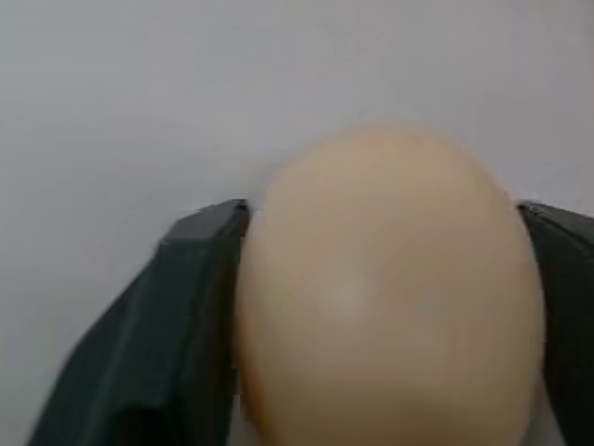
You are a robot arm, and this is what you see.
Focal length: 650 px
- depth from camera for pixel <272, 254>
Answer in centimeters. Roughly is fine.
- 8 cm
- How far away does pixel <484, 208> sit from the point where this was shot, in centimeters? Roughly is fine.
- 8 cm
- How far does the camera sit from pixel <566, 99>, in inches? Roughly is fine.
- 4 in
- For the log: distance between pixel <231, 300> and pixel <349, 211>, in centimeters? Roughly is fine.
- 2 cm
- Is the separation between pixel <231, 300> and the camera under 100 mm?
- yes
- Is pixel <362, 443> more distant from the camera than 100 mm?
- no
